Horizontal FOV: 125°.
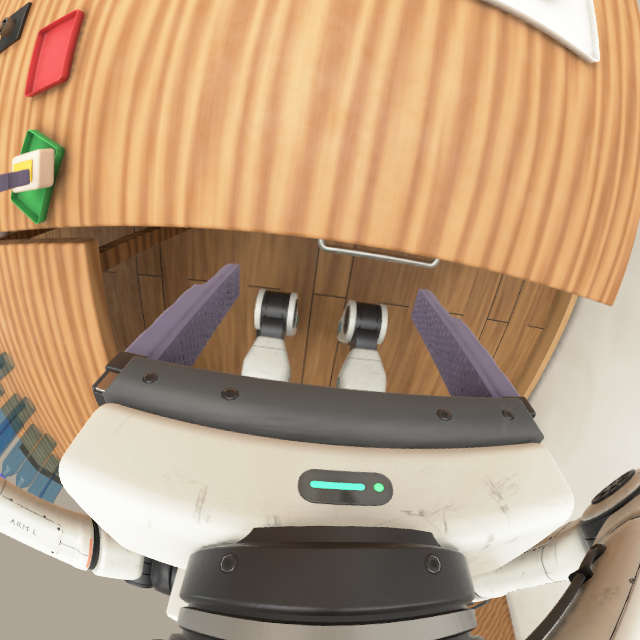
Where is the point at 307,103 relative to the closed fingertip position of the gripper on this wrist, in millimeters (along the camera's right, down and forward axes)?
(-23, -268, 108)

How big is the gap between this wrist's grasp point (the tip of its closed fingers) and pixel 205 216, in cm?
28.5

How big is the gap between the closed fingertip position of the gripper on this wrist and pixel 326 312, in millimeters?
1050

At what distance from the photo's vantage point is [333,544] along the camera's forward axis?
35mm

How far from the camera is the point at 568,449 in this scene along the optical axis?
0.971 m

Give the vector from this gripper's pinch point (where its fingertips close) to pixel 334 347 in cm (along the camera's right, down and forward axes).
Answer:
(6.0, 14.7, 113.1)

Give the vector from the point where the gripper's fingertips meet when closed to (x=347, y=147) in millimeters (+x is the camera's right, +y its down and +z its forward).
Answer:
(31, -210, 136)

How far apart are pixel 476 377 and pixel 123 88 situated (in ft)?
1.876

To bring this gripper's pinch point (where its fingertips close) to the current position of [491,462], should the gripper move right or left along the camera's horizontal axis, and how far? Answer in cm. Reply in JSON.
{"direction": "right", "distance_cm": 3.6}

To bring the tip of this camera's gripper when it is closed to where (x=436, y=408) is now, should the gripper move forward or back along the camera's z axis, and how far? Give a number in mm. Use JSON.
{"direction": "back", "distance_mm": 131}

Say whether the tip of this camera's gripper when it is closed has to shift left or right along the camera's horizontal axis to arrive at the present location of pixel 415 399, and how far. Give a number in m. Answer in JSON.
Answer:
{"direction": "right", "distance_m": 0.021}

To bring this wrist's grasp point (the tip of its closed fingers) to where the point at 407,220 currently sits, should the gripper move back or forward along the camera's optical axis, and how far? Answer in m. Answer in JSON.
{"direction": "forward", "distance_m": 0.180}

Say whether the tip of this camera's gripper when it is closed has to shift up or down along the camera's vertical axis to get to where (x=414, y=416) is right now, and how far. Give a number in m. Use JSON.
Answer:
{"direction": "down", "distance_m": 0.047}

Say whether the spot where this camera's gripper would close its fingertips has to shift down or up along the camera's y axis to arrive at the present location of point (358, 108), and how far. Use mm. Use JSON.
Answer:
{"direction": "up", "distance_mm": 261}

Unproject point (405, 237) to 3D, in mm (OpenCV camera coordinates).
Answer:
(124, -119, 399)

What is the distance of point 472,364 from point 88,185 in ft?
1.912

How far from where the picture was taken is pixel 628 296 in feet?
2.459

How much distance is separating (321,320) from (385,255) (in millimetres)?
741

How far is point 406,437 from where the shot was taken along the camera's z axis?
0.215 feet

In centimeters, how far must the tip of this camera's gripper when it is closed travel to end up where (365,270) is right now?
99.2
